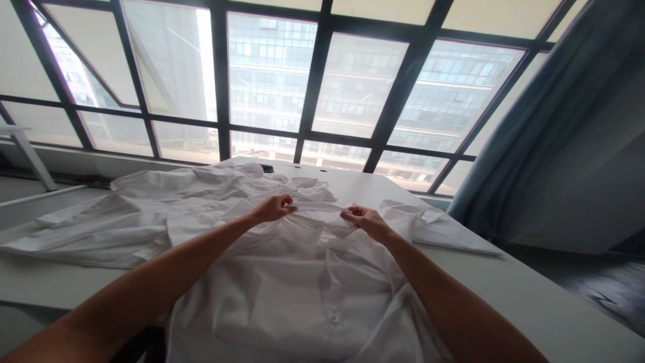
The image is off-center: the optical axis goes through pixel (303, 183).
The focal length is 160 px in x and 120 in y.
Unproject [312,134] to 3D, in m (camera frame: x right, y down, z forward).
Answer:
(0.095, -0.673, 1.666)

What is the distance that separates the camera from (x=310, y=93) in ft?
4.824

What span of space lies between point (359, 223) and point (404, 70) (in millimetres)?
1979

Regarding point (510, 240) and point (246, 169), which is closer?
point (246, 169)

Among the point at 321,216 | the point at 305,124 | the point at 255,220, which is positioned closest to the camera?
the point at 255,220

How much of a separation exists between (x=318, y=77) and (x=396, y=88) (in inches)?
28.74

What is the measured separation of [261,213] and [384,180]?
1196 mm

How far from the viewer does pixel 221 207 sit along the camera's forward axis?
50.3 centimetres

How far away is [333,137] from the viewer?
1.681 metres

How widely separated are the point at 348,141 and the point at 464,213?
1.630m

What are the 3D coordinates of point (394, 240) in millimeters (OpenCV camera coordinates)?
(175, 146, 310)

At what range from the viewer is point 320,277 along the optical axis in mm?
301

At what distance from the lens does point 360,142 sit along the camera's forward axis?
1.644 meters

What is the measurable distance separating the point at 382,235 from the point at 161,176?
0.698 metres

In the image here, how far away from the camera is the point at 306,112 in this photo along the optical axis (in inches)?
61.10

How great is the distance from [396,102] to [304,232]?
1825mm

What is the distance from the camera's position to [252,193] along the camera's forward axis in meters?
0.595

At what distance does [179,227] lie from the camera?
370mm

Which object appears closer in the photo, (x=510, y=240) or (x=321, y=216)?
(x=321, y=216)

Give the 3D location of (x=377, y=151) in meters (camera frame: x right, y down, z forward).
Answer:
(0.786, -0.443, 1.699)

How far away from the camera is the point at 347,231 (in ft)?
1.249

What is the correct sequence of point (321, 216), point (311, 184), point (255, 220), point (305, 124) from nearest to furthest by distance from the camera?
point (255, 220)
point (321, 216)
point (311, 184)
point (305, 124)
